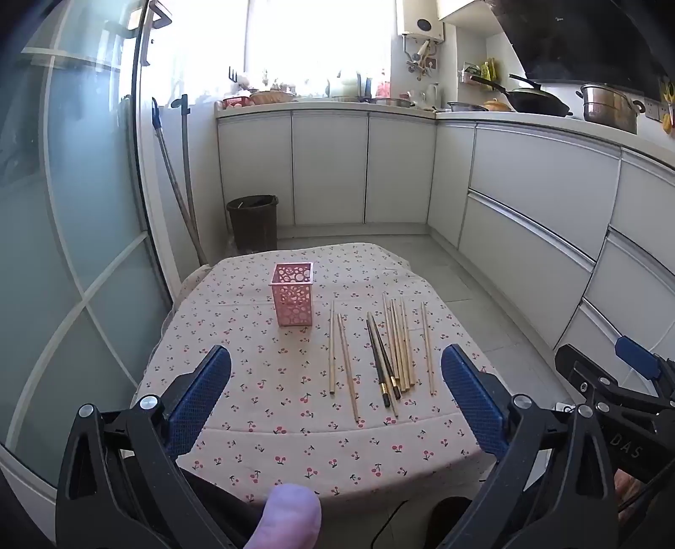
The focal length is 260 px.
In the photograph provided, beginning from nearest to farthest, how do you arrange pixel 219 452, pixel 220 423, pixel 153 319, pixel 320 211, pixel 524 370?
pixel 219 452, pixel 220 423, pixel 153 319, pixel 524 370, pixel 320 211

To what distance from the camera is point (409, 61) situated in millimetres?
1399

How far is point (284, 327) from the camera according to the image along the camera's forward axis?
0.492 meters

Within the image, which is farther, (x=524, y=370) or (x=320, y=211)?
(x=320, y=211)

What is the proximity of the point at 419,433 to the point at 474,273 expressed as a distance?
3.384 feet

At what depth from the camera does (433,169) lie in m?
1.374

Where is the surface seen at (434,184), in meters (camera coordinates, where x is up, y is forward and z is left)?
(0.534, 1.390, -0.569)

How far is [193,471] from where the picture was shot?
0.748 ft

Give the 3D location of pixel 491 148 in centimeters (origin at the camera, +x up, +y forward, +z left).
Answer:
(52.3, 83.9, -63.2)

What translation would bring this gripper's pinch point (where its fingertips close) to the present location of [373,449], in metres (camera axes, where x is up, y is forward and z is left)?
(-0.192, 0.151, -0.047)

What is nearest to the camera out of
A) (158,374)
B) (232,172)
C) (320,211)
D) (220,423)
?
(220,423)

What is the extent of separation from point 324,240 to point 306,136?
59.9 centimetres

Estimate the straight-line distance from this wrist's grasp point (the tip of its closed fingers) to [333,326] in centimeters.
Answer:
37.2

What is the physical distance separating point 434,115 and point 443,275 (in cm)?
90.4

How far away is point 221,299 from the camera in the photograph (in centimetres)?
56.7

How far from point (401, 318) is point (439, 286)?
2.196ft

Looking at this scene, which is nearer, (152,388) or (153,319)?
(152,388)

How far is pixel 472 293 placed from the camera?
1053 mm

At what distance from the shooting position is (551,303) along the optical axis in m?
0.626

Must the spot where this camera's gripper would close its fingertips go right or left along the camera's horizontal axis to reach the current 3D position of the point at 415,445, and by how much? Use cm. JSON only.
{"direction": "right", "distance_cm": 10.5}

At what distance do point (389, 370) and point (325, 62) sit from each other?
2.058 meters

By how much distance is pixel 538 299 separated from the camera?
0.690 metres

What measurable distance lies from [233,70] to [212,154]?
0.721m

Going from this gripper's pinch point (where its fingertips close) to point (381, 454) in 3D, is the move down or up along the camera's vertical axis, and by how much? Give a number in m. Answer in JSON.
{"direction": "down", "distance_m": 0.196}

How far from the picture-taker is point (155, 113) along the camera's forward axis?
1.630 ft

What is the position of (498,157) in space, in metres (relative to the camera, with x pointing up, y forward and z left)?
(0.470, 0.811, -0.640)
